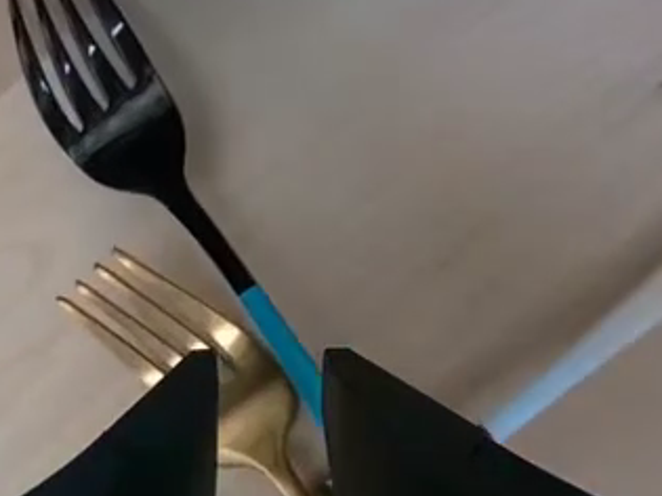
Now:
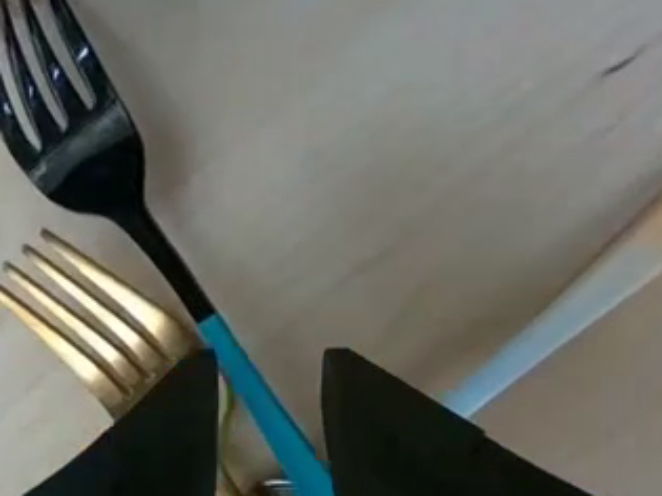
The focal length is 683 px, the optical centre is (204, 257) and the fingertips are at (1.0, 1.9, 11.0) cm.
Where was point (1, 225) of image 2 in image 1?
[63, 239]
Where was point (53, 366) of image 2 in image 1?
[120, 373]
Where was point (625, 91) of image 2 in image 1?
out of view
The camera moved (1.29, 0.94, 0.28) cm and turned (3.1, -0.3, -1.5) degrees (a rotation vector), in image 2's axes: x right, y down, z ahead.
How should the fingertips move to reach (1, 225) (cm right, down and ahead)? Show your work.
Same point in image 1: (63, 239)
Lens distortion: small
Without the rotation = (63, 239) rotated by (-3.1, 0.3, 1.5) degrees = (67, 272)
Shift in x = 67 − 1 = 66 px
Pixels from centre = 67 − 204 = -137 px
Depth = (focal length × move right − pixels from centre × move ahead) / shift = (683 × 1.29 − (-137) × 0.28) / 66 = (881.07 − (-38.36)) / 66 = 919.43 / 66 = 13.9 cm
Right of the camera = (x − centre x) × depth / focal length = (1 − 204) × 13.9 / 683 = -4.1 cm
Down from the camera = (y − centre y) × depth / focal length = (225 − 257) × 13.9 / 683 = -0.7 cm
From the fingertips = (right, down, depth) − fingertips = (-4.1, -0.7, 13.9) − (1.0, 1.9, 11.0) = (-5.1, -2.6, 2.9) cm
Would closing now pinch that exact spot? no
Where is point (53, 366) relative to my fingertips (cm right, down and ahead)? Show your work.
Same point in image 1: (120, 373)
Lens distortion: small
Without the rotation = (120, 373) rotated by (-3.1, 0.3, 1.5) degrees = (119, 409)
Shift in x = 119 − 53 = 66 px
Pixels from centre = 119 − 204 = -85 px
Depth = (focal length × move right − pixels from centre × move ahead) / shift = (683 × 1.29 − (-85) × 0.28) / 66 = (881.07 − (-23.8)) / 66 = 904.87 / 66 = 13.7 cm
Right of the camera = (x − centre x) × depth / focal length = (53 − 204) × 13.7 / 683 = -3.0 cm
Down from the camera = (y − centre y) × depth / focal length = (366 − 257) × 13.7 / 683 = 2.2 cm
From the fingertips = (right, down, depth) − fingertips = (-3.0, 2.2, 13.7) − (1.0, 1.9, 11.0) = (-4.0, 0.3, 2.7) cm
Would closing now pinch that exact spot? no
